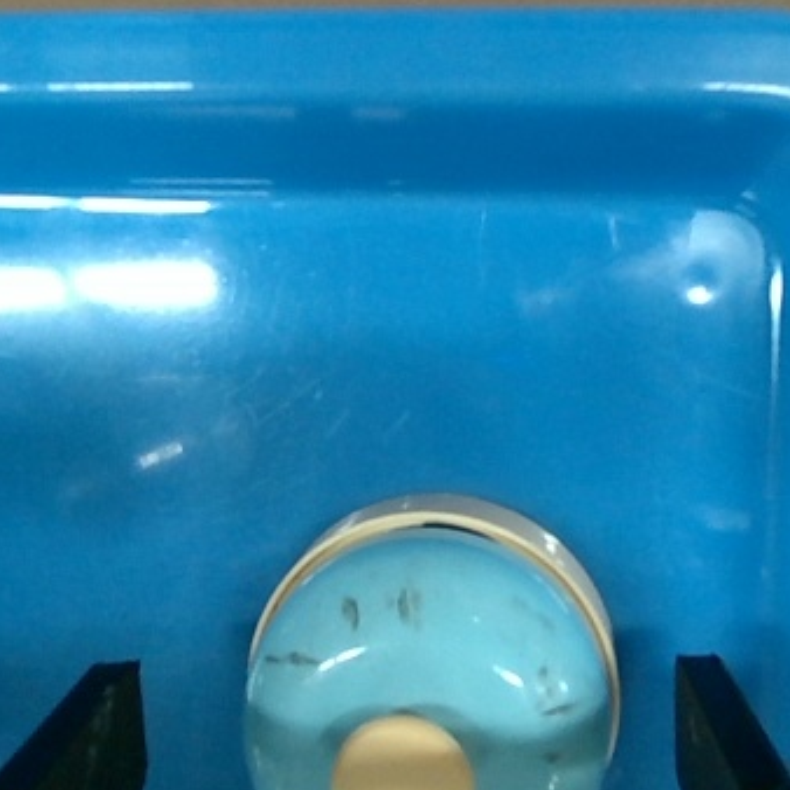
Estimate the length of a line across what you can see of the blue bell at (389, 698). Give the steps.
Physical span ≈ 5.7 cm
Opposite edges: (246, 698), (620, 698)
Apparent span = 620 - 246 = 374 px
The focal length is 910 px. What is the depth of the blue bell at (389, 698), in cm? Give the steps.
Distance from the camera = focal length · physical span / apparent span = 910 · 5.7 / 374 = 13.9 cm
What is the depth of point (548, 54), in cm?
12.9
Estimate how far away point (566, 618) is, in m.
0.14
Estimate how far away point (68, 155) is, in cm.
15.6
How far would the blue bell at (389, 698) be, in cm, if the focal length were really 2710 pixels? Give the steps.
Distance from the camera = focal length · physical span / apparent span = 2710 · 5.7 / 374 = 41.3 cm
